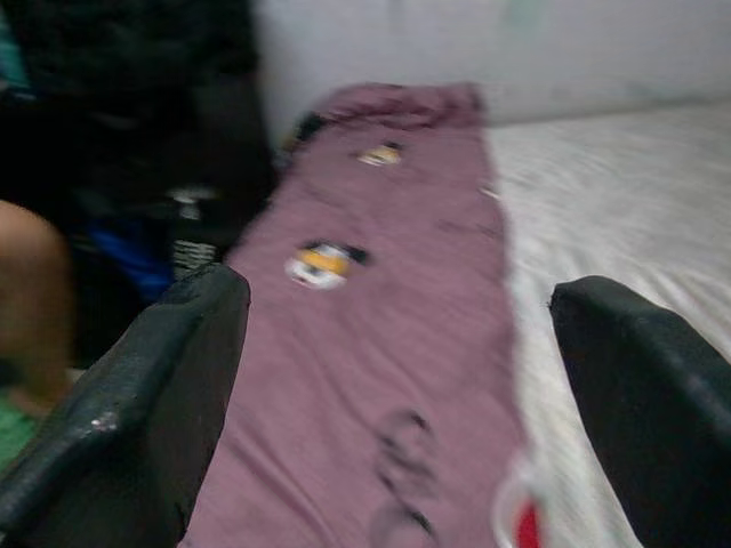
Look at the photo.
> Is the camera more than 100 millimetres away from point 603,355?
No.
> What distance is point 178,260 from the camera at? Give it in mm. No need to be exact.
1078 millimetres.
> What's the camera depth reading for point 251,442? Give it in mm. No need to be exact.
411 millimetres.
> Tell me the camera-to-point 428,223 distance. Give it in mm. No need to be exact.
743 millimetres.
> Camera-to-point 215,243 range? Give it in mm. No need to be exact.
1046 millimetres.
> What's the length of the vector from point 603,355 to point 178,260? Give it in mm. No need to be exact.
1104 millimetres.
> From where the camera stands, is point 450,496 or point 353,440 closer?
Point 450,496.
